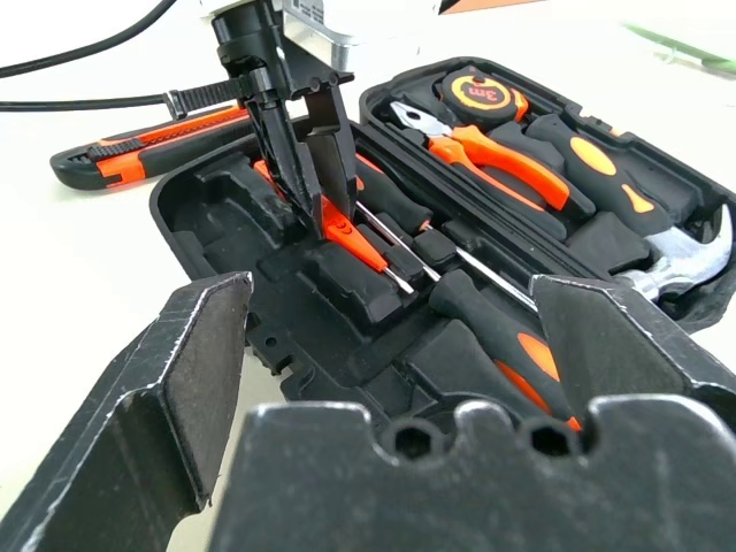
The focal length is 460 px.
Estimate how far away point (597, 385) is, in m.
0.077
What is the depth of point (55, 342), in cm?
21.3
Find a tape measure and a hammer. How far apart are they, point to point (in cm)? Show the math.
Tape measure: pixel (478, 92), depth ≈ 33.1 cm
Hammer: pixel (677, 259), depth ≈ 24.6 cm
Gap in the image plane ≈ 15.2 cm
Depth gap = 33.1 − 24.6 = 8.5 cm
Distance = √(gap in the image plane² + depth gap²) = √(15.2² + 8.5²) = 17.4 cm
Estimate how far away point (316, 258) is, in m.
0.228
